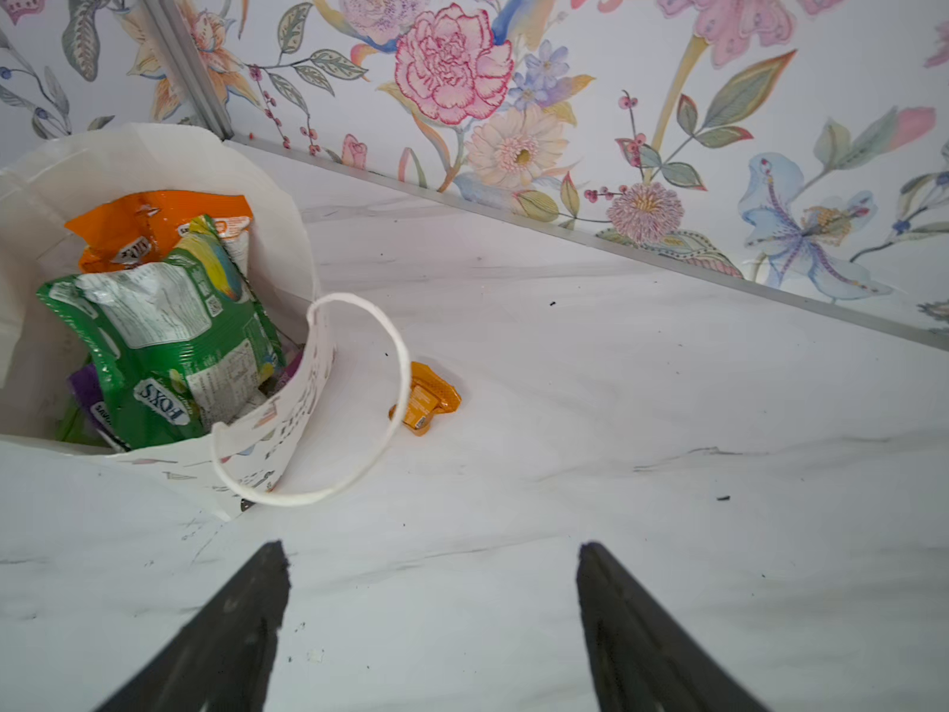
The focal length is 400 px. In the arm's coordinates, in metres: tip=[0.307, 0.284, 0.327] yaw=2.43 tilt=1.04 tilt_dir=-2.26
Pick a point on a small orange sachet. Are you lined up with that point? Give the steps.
Small orange sachet: pixel (433, 399)
Going straight down, the gripper lands at: (443, 604)
Error right in the picture ≈ -0.010 m
Error up in the picture ≈ 0.177 m
Picture right, in the arm's axes = (cos(yaw), sin(yaw)) = (cos(2.43), sin(2.43)) = (-0.757, 0.653)
Picture up, in the arm's axes = (-sin(yaw), cos(yaw)) = (-0.653, -0.757)
Move = error right × picture right + error up × picture up = -0.010 × (-0.757, 0.653) + 0.177 × (-0.653, -0.757) = (-0.108, -0.141) m
Target = tip + move = (0.307, 0.284) + (-0.108, -0.141) = (0.199, 0.143) m
Length of the move = √((-0.108)² + (-0.141)²) = 0.178 m
Lined up (within 0.02 m)? 0.178 ≥ 0.02, so no
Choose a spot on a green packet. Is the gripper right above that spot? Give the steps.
Green packet: pixel (172, 324)
Going straight down, the gripper lands at: (443, 604)
Error right in the picture ≈ -0.165 m
Error up in the picture ≈ 0.131 m
Picture right, in the arm's axes = (cos(yaw), sin(yaw)) = (cos(2.43), sin(2.43)) = (-0.757, 0.653)
Picture up, in the arm's axes = (-sin(yaw), cos(yaw)) = (-0.653, -0.757)
Move = error right × picture right + error up × picture up = -0.165 × (-0.757, 0.653) + 0.131 × (-0.653, -0.757) = (0.039, -0.207) m
Target = tip + move = (0.307, 0.284) + (0.039, -0.207) = (0.346, 0.077) m
Length of the move = √(0.039² + (-0.207)²) = 0.211 m
Lined up (within 0.02 m)? 0.211 ≥ 0.02, so no
